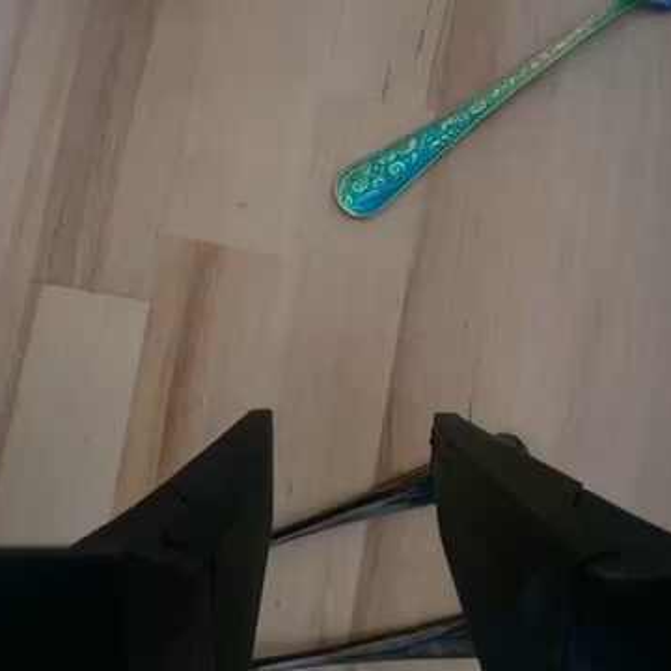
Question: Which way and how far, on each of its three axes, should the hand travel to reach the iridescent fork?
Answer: 0.7 inches right, 1.5 inches up, 5.4 inches forward

